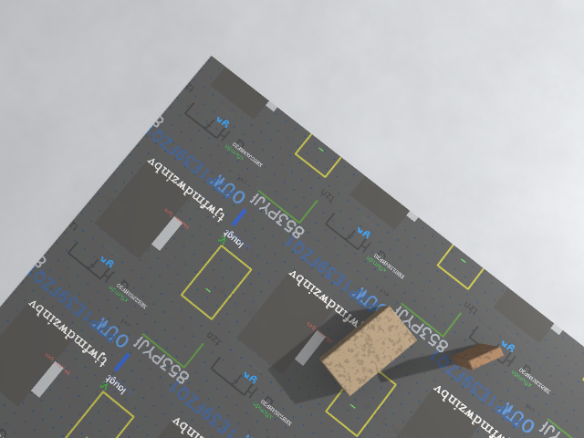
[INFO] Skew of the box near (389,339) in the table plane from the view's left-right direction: 39 degrees
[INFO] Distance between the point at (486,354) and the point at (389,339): 8cm
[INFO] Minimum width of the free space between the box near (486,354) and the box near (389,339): 4cm
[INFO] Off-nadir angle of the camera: 7 degrees
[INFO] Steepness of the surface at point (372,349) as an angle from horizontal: 0 degrees
